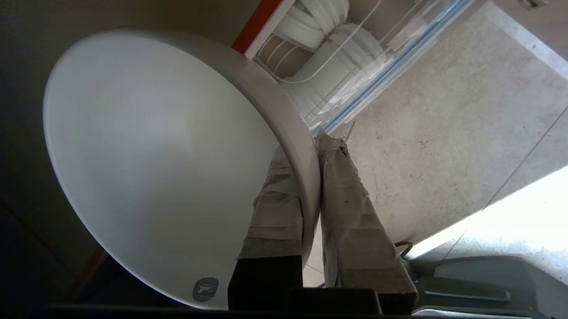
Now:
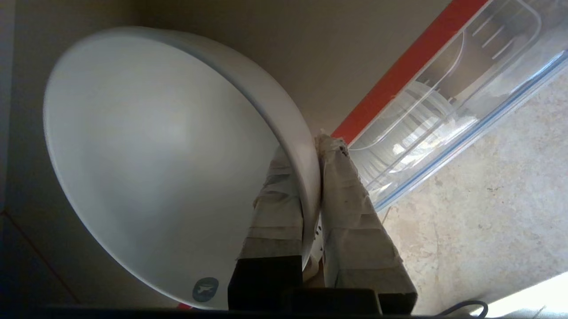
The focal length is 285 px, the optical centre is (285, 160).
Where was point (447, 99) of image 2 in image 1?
[377, 40]
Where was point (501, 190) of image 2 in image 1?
[430, 143]
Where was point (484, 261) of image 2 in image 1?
[413, 207]
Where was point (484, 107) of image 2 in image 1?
[402, 48]
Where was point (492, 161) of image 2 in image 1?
[424, 117]
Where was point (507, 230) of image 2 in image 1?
[433, 179]
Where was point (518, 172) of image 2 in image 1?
[444, 127]
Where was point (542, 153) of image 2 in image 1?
[463, 110]
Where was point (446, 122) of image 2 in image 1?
[374, 59]
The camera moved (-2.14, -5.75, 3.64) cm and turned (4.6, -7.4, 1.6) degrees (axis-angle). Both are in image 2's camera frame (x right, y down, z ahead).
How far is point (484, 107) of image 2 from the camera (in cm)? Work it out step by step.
In image 1: (402, 48)
Lens distortion: small
With the camera's turn undone = (402, 48) rotated by (-4.6, 7.4, -1.6) degrees = (440, 64)
Disparity in x = 440 − 484 = -44 px
Pixels from centre = 440 − 285 = 155 px
Depth = (focal length × move right − pixels from centre × move ahead) / disparity = (285 × (-2.14) − 155 × 3.64) / (-44) = (-609.9 − 564.2) / (-44) = -1174.1 / (-44) = 26.7 cm
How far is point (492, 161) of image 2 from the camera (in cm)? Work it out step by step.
In image 1: (424, 117)
Lens distortion: small
With the camera's turn undone = (424, 117) rotated by (-4.6, 7.4, -1.6) degrees = (470, 133)
Disparity in y = 133 − 161 = -28 px
Pixels from centre = 133 − 160 = -27 px
Depth = (focal length × move down − pixels from centre × move ahead) / disparity = (285 × (-5.75) − (-27) × 3.64) / (-28) = (-1638.75 − (-98.28)) / (-28) = -1540.47 / (-28) = 55.0 cm
